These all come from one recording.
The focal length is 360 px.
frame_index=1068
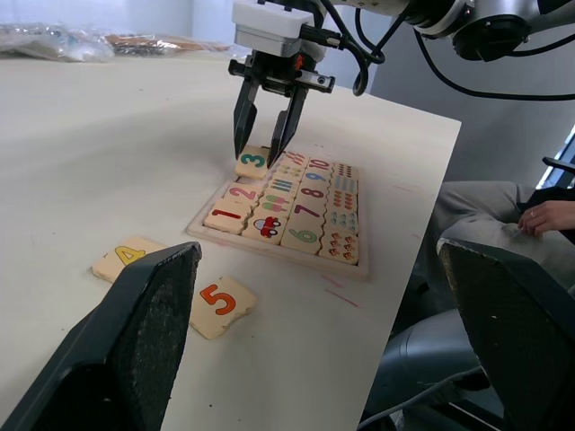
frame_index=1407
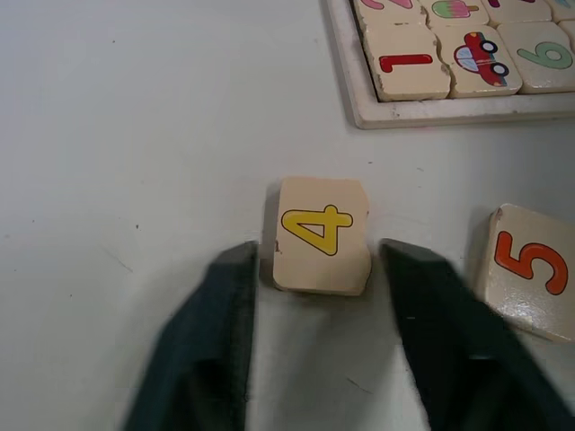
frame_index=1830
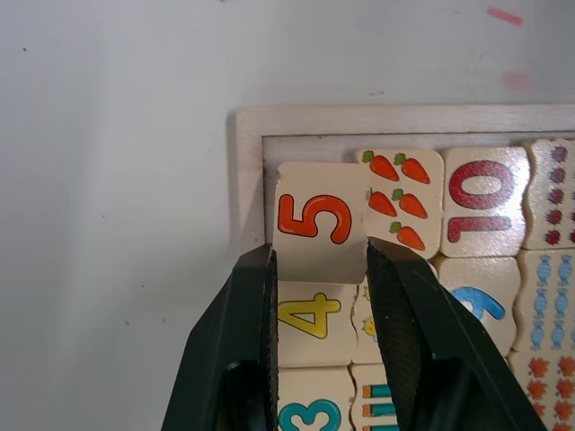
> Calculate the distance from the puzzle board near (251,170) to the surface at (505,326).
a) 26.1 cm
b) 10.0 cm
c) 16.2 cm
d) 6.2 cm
b)
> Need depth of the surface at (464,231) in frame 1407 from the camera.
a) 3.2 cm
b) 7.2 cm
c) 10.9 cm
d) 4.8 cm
c)
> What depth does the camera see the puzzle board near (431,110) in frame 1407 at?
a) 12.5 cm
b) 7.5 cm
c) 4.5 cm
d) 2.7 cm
a)
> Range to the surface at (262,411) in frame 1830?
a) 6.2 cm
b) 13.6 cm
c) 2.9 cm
a)
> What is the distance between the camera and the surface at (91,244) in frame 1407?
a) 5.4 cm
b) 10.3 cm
b)
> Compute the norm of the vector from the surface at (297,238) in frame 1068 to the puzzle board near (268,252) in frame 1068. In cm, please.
2.7 cm
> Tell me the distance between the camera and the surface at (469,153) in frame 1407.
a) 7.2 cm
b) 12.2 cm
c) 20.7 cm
b)
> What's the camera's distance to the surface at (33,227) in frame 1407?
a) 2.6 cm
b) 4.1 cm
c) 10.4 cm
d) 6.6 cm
c)
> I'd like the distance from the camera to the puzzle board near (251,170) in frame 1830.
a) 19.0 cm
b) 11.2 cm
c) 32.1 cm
b)
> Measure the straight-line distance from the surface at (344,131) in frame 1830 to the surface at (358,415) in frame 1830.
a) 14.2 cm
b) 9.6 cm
b)
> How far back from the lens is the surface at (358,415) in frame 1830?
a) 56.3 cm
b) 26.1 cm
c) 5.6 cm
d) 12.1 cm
d)
